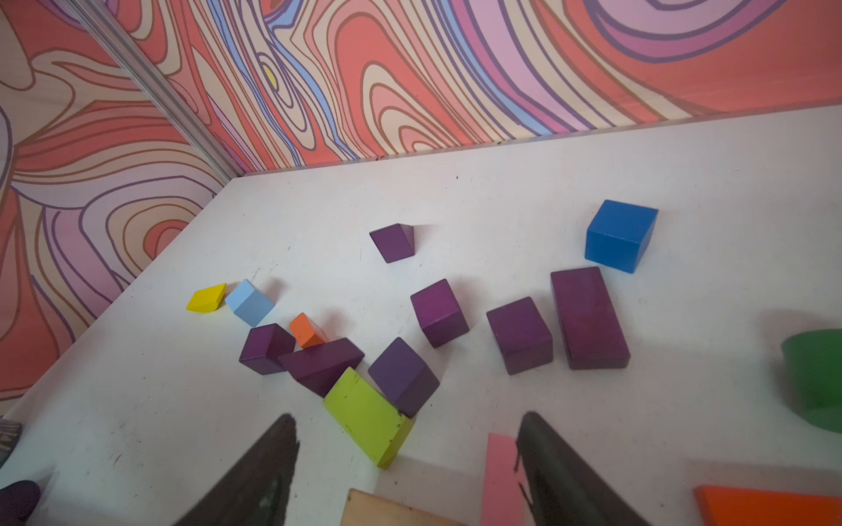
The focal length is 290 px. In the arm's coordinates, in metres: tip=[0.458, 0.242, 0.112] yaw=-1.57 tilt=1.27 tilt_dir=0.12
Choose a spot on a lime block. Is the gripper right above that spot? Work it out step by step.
Lime block: pixel (368, 417)
Going straight down, the gripper lands at: (471, 492)
Offset right in the picture ≈ -0.060 m
Offset up in the picture ≈ 0.039 m
Picture right, in the arm's axes = (cos(yaw), sin(yaw)) = (cos(-1.57), sin(-1.57)) = (0.001, -1.000)
Picture up, in the arm's axes = (-sin(yaw), cos(yaw)) = (1.000, 0.001)
Move = offset right · picture right + offset up · picture up = -0.060 · (0.001, -1.000) + 0.039 · (1.000, 0.001) = (0.039, 0.060) m
Target = tip + move = (0.458, 0.242) + (0.039, 0.060) = (0.497, 0.302) m
Length of the move = √(0.039² + 0.060²) = 0.072 m
Lined up (within 0.02 m)? 0.072 ≥ 0.02, so no
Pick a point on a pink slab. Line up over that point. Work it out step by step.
Pink slab: pixel (501, 478)
Going straight down, the gripper lands at: (471, 492)
Offset right in the picture ≈ 0.019 m
Offset up in the picture ≈ 0.000 m
Picture right, in the arm's axes = (cos(yaw), sin(yaw)) = (cos(-1.57), sin(-1.57)) = (0.001, -1.000)
Picture up, in the arm's axes = (-sin(yaw), cos(yaw)) = (1.000, 0.001)
Move = offset right · picture right + offset up · picture up = 0.019 · (0.001, -1.000) + 0.000 · (1.000, 0.001) = (0.000, -0.019) m
Target = tip + move = (0.458, 0.242) + (0.000, -0.019) = (0.458, 0.223) m
Length of the move = √(0.000² + (-0.019)²) = 0.019 m
Lined up already (within 0.02 m)? 0.019 < 0.02, so yes
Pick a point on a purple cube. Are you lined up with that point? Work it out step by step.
Purple cube: pixel (403, 375)
Going straight down, the gripper lands at: (471, 492)
Offset right in the picture ≈ -0.029 m
Offset up in the picture ≈ 0.053 m
Picture right, in the arm's axes = (cos(yaw), sin(yaw)) = (cos(-1.57), sin(-1.57)) = (0.001, -1.000)
Picture up, in the arm's axes = (-sin(yaw), cos(yaw)) = (1.000, 0.001)
Move = offset right · picture right + offset up · picture up = -0.029 · (0.001, -1.000) + 0.053 · (1.000, 0.001) = (0.053, 0.029) m
Target = tip + move = (0.458, 0.242) + (0.053, 0.029) = (0.511, 0.271) m
Length of the move = √(0.053² + 0.029²) = 0.060 m
Lined up (within 0.02 m)? 0.060 ≥ 0.02, so no
